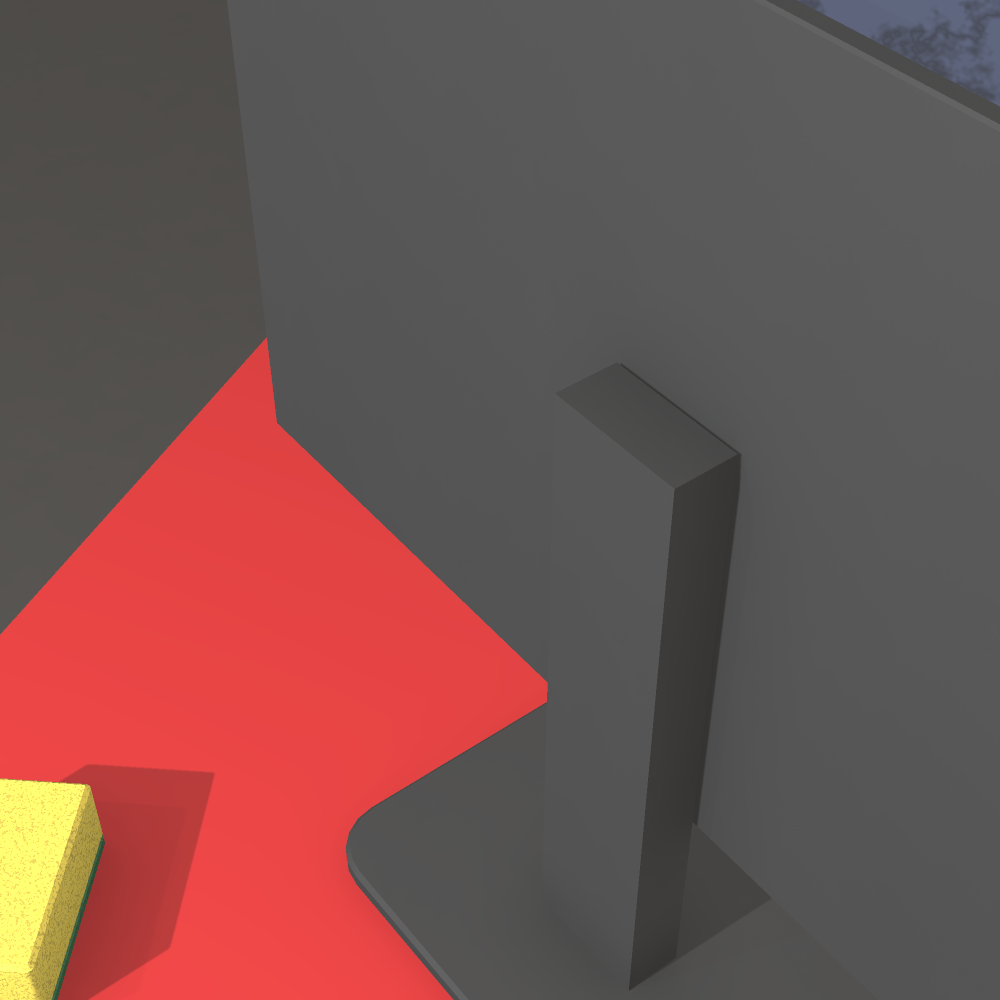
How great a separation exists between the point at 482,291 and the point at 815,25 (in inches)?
7.99

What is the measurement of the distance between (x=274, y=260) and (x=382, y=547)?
0.663 ft

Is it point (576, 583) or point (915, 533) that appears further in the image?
point (576, 583)

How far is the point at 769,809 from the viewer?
58.6 centimetres

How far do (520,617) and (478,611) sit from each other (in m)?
0.03

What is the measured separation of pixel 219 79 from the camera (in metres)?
2.77

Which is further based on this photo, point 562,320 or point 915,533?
point 562,320

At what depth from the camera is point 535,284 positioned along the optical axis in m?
0.56

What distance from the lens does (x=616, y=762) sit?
605 mm

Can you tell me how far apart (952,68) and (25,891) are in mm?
536

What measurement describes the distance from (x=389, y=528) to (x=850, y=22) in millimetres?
314

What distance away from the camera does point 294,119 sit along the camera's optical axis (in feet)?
2.15

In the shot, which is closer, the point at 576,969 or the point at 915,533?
the point at 915,533

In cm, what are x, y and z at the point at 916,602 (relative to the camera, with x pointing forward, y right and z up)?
(47.4, 11.4, -2.8)

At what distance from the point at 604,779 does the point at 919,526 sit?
199 mm

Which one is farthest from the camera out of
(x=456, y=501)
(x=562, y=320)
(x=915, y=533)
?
(x=456, y=501)

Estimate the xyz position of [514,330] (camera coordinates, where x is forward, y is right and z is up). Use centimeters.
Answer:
(58.8, 0.5, 5.8)

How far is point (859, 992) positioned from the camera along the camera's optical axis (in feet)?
2.24

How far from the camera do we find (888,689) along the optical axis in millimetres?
501

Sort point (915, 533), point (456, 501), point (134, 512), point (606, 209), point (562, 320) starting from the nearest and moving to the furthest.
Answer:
1. point (915, 533)
2. point (606, 209)
3. point (562, 320)
4. point (456, 501)
5. point (134, 512)

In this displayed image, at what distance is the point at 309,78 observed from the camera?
2.068 ft

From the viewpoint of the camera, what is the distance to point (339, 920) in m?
0.72

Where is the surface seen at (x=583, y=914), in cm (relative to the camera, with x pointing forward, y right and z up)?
(68.6, 3.3, -16.5)
